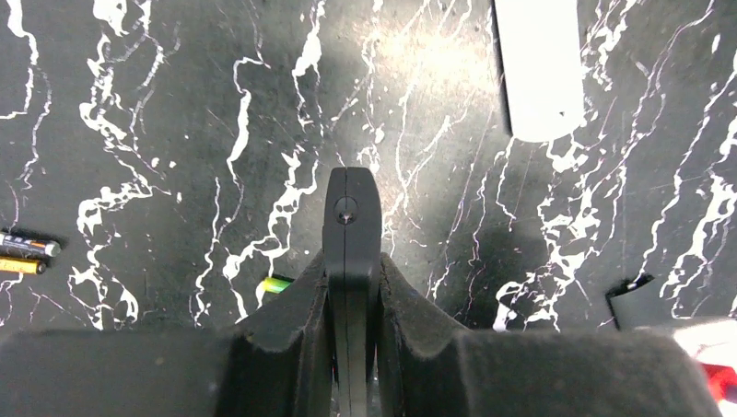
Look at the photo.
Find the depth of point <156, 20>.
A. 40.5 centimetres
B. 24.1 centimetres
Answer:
B
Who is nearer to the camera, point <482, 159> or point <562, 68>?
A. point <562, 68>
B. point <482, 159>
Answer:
A
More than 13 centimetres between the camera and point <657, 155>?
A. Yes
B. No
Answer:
A
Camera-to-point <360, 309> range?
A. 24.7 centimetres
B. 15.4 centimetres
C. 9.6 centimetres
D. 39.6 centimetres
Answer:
C
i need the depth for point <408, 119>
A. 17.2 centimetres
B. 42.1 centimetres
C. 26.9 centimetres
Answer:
C
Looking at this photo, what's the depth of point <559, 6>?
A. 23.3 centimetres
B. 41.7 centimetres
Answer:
A
